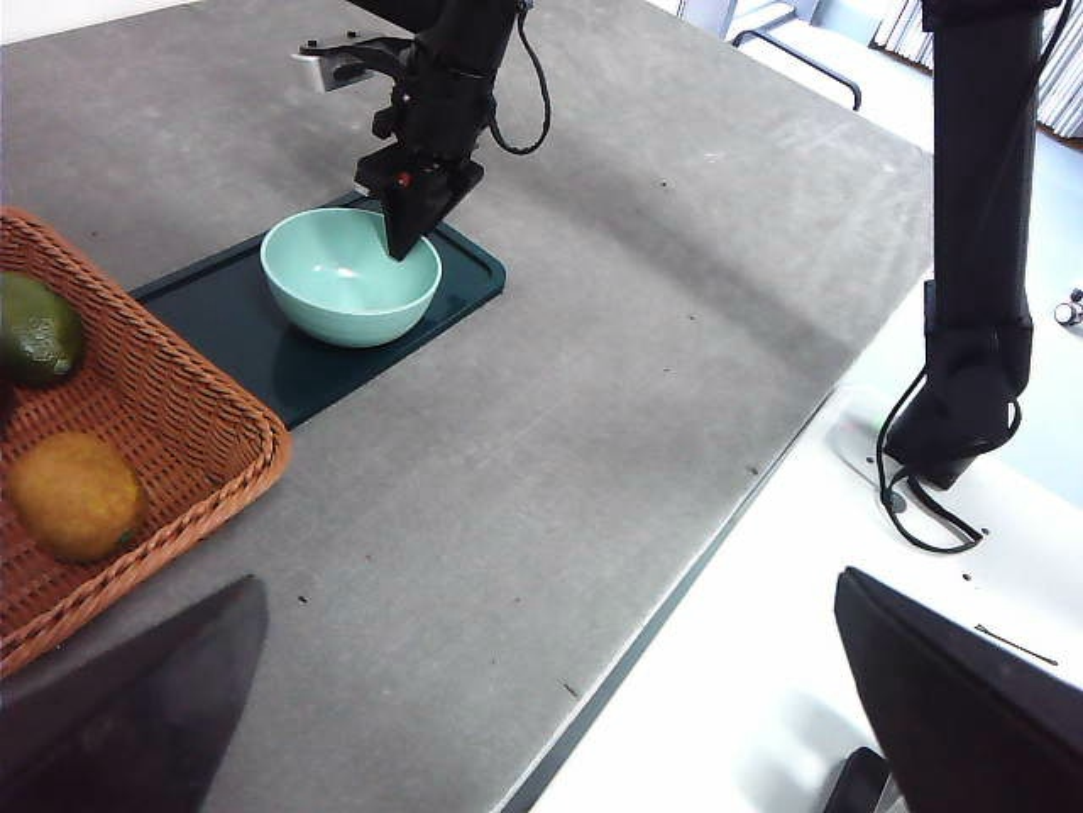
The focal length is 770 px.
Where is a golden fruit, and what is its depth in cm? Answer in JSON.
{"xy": [71, 495], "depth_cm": 39.0}
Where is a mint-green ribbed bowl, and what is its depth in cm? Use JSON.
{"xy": [339, 288], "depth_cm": 59.0}
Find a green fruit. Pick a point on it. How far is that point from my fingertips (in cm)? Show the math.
Where the fingertips would meet: pixel (560, 592), depth ≈ 12.3 cm
Green fruit: pixel (34, 327), depth ≈ 44.9 cm
Forward = object depth − fingertip depth = 44.9 − 12.3 = 32.6 cm
Right of the fingertips ≈ -30.3 cm
Down from the fingertips ≈ -7.6 cm
Total distance = √(forward² + right² + down²) = √(32.6² + (-30.3)² + (-7.6)²) = 45.2 cm
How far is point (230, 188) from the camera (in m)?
0.655
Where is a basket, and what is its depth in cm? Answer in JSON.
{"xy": [170, 407], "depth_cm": 46.0}
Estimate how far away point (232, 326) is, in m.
0.553
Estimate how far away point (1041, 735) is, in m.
0.076
